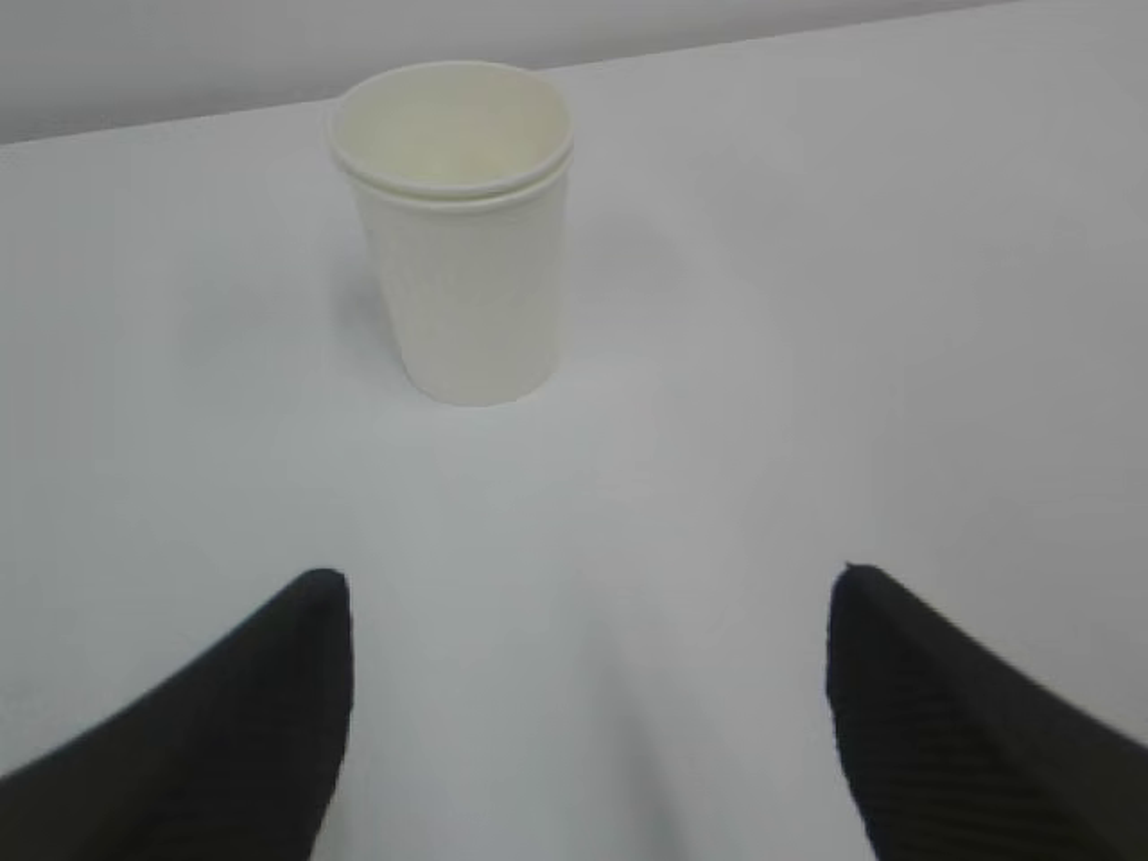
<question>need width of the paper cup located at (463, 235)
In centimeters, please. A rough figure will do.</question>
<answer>6</answer>
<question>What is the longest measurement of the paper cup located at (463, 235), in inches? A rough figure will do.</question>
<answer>4</answer>
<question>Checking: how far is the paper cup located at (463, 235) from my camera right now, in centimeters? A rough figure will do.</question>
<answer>23</answer>
